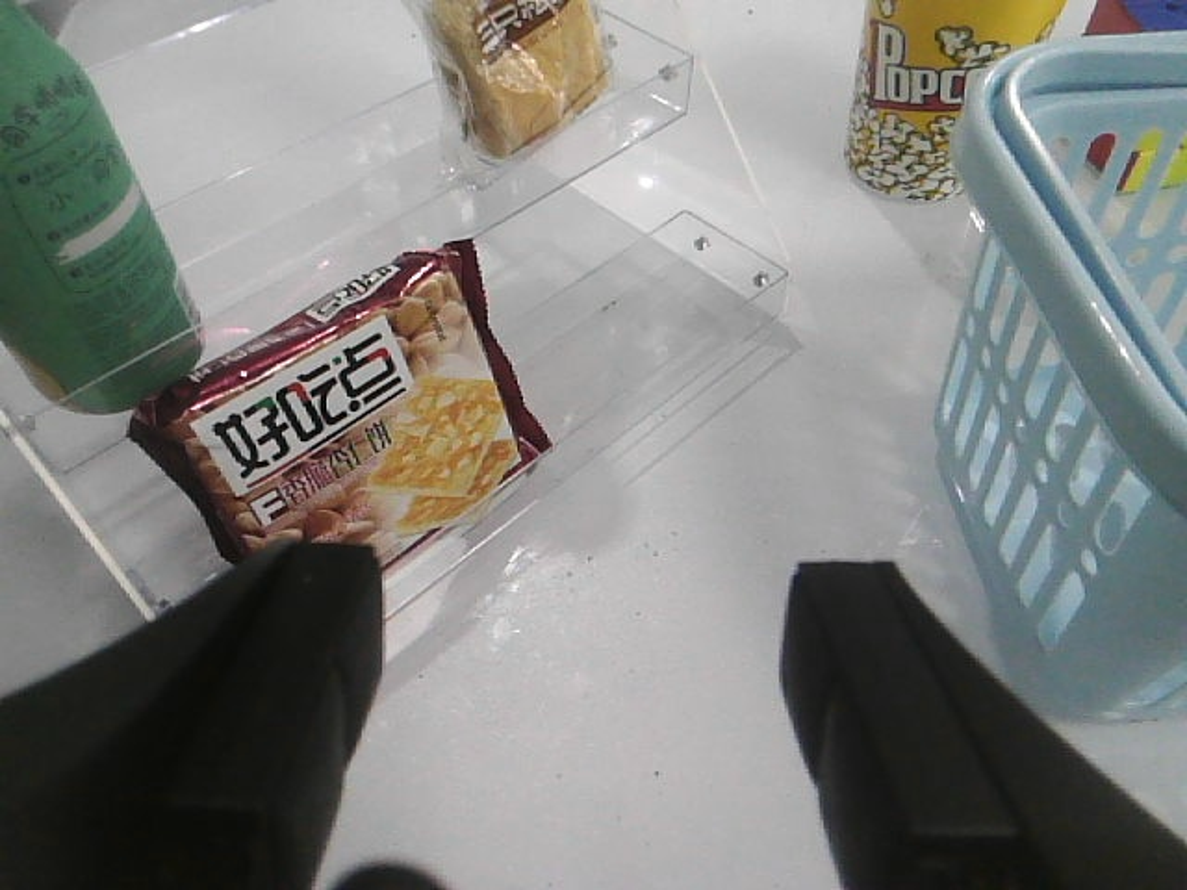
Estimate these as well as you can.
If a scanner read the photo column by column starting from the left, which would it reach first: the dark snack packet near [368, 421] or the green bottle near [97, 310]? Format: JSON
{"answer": "the green bottle"}
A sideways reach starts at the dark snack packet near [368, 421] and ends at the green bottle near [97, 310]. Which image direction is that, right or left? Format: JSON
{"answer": "left"}
